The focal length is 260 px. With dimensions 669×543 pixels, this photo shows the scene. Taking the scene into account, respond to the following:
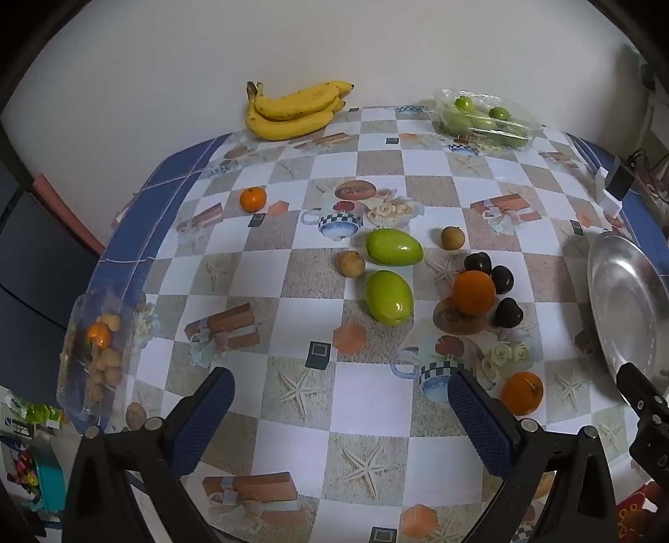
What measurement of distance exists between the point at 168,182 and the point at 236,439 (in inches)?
22.01

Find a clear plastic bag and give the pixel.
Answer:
(94, 355)

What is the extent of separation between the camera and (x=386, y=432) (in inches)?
7.34

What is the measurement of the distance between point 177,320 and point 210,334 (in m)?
0.06

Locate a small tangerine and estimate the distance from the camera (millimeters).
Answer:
(253, 198), 312 millimeters

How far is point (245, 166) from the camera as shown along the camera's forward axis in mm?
397

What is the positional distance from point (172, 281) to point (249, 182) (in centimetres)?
19.5

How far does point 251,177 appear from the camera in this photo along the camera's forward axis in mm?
373

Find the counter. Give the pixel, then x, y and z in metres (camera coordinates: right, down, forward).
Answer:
(292, 425), at (-0.041, 0.115, 0.201)

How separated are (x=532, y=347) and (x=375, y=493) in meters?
0.19

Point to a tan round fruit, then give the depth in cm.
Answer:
(350, 264), 24.0 cm

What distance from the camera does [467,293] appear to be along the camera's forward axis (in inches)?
7.84

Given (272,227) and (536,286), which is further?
(272,227)

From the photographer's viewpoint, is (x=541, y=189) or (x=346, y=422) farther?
(x=541, y=189)

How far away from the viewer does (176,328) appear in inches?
10.63

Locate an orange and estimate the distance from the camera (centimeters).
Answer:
(473, 291), 19.6 centimeters

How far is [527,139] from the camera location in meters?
0.28

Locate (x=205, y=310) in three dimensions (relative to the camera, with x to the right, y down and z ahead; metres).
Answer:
(-0.157, 0.020, 0.273)

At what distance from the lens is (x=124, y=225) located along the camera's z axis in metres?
0.43

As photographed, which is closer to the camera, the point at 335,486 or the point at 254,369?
the point at 335,486

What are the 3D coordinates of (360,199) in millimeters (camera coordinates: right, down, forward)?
(27, -118, 307)

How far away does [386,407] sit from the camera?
196 millimetres
